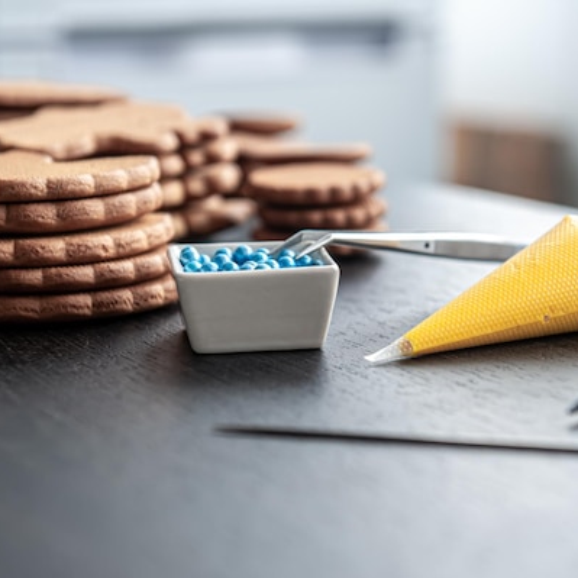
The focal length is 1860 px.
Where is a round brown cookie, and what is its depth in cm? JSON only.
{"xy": [42, 303], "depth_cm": 78.1}
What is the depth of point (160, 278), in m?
0.817
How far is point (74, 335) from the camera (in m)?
0.775
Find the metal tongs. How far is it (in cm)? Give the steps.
Pixel: (406, 244)
Opposite edges: (284, 241), (522, 246)
Apparent span = √((522 - 284)² + (246 - 241)²) = 238 px
True span ≈ 10.7 cm
Depth = focal length × true span / apparent span = 1860 × 10.7 / 238 = 83.6 cm
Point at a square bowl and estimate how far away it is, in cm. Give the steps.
Pixel: (255, 303)
Opposite edges: (180, 302), (333, 306)
Apparent span = √((333 - 180)² + (306 - 302)²) = 153 px
True span ≈ 6.2 cm
Depth = focal length × true span / apparent span = 1860 × 6.2 / 153 = 75.4 cm
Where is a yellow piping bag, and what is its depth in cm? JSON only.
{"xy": [543, 291], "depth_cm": 75.5}
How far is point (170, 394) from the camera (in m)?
0.701
